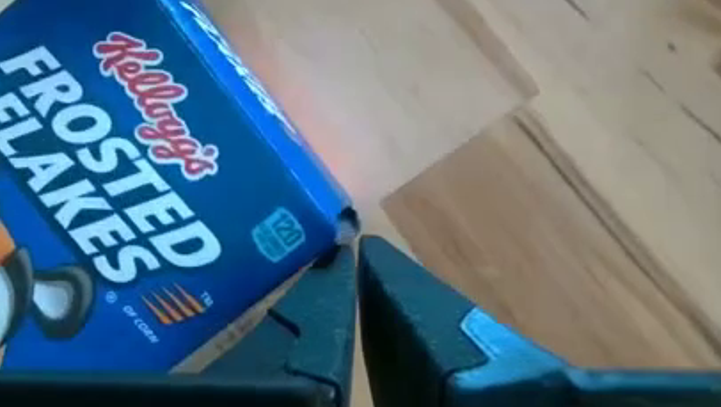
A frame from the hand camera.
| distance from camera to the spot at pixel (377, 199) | 13.5 cm |
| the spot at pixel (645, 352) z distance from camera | 12.9 cm |
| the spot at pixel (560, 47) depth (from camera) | 13.2 cm |
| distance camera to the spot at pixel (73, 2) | 9.7 cm |
